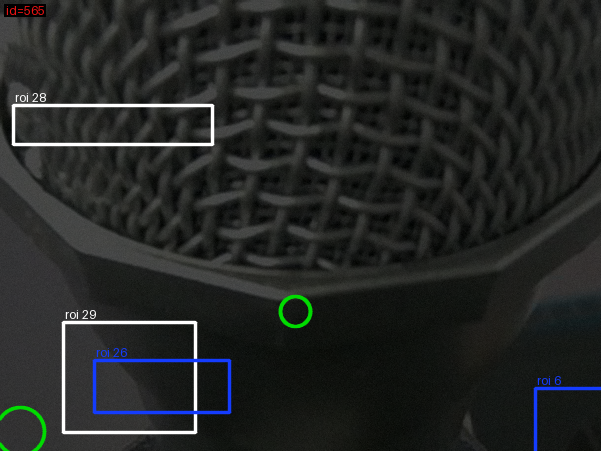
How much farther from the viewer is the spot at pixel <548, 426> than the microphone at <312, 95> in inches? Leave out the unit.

14

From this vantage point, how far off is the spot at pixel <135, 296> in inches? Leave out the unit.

3

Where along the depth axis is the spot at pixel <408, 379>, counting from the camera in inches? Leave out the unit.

3

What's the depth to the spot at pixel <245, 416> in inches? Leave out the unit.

3

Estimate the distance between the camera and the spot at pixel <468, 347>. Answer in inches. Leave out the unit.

3

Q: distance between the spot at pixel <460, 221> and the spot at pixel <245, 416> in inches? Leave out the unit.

1

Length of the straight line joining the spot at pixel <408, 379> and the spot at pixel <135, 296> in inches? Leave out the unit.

1

